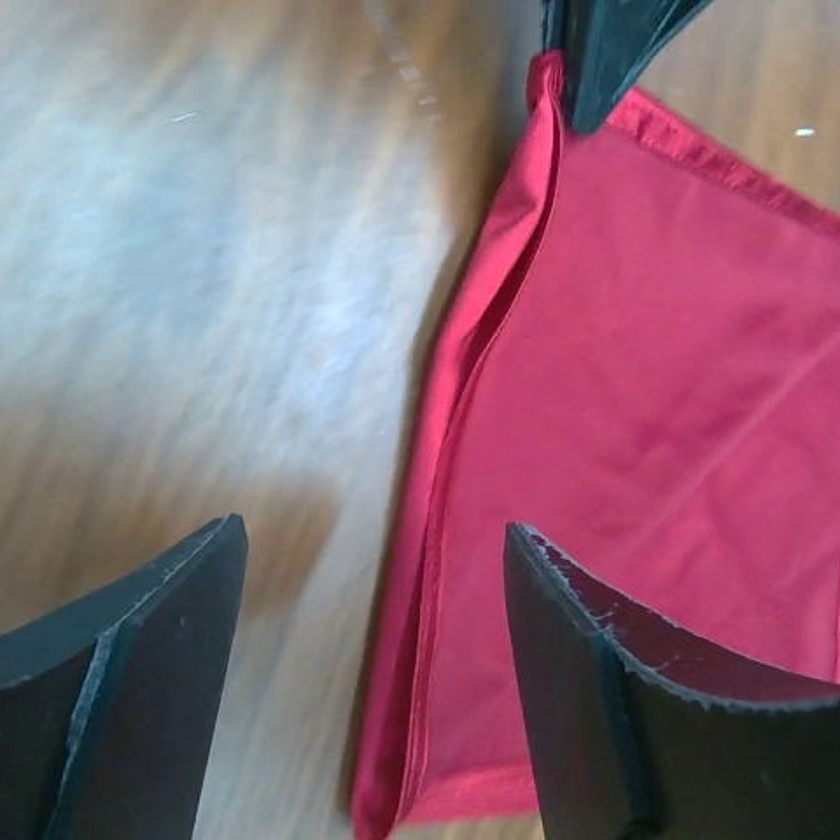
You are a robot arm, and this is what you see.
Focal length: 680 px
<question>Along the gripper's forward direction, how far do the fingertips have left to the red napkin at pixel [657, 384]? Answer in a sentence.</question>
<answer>Only counting the approach direction, the red napkin at pixel [657, 384] is forward of the fingertip plane by 9.5 cm.</answer>
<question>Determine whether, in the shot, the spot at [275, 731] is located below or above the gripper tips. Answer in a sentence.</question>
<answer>The spot at [275, 731] appears below the gripper tips in the shot.</answer>
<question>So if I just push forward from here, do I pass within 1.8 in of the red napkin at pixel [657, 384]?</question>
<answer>No.</answer>
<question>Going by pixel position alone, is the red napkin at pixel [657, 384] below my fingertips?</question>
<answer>No.</answer>
